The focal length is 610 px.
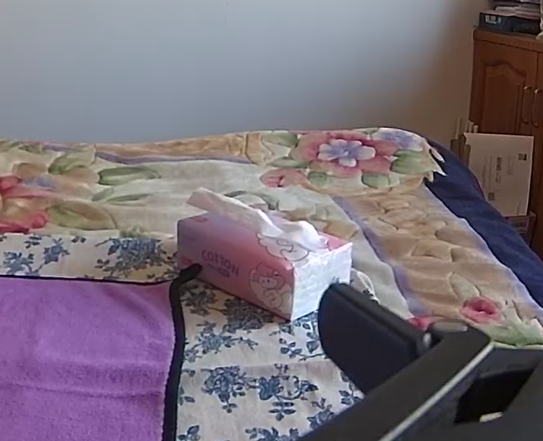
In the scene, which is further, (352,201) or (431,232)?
(352,201)

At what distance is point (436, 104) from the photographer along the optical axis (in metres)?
1.982

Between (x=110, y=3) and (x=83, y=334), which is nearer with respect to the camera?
(x=83, y=334)

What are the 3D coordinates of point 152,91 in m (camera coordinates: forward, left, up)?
(1.815, 0.360, 0.395)

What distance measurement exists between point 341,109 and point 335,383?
1559 mm

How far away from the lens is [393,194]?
3.174ft

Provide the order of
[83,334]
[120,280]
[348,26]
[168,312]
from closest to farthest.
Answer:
[83,334] → [168,312] → [120,280] → [348,26]

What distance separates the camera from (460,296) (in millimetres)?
657

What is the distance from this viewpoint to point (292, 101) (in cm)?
189.9

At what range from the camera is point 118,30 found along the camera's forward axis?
68.19 inches

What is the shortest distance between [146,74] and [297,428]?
1556mm

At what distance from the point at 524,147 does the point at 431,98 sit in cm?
43.9

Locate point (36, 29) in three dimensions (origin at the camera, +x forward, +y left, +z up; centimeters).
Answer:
(168.6, 69.9, 57.8)

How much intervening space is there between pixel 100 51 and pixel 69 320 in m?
1.414

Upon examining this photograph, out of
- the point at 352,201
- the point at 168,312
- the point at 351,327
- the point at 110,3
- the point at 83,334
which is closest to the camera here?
the point at 351,327

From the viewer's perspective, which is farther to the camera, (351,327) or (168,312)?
(168,312)

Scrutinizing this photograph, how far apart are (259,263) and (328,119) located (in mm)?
1441

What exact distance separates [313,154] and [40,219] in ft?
1.676

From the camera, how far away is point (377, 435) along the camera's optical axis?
0.069 m

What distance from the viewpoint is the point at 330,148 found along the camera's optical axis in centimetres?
112.1

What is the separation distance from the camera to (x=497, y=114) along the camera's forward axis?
1815 mm

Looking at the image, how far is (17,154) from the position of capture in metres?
1.014

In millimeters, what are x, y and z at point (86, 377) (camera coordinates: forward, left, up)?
(429, 132, -119)
